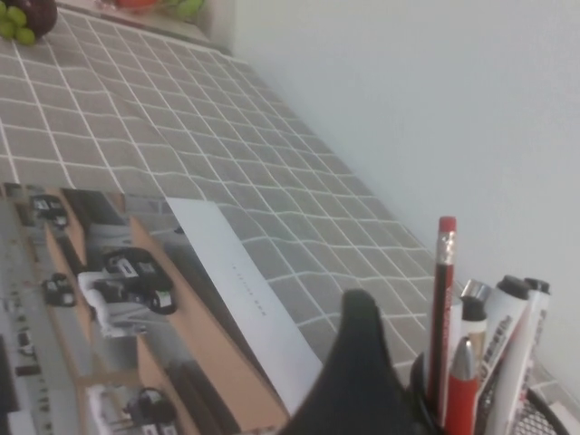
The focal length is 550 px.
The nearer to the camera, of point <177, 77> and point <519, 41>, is point <519, 41>.
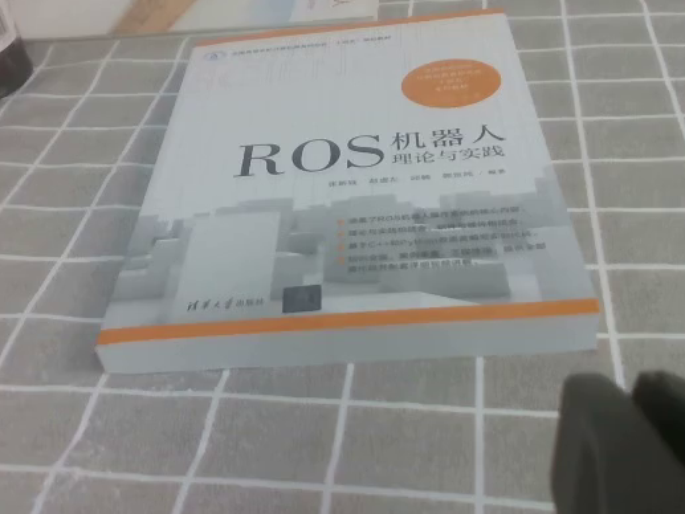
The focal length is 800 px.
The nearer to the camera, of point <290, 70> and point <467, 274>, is point <467, 274>.
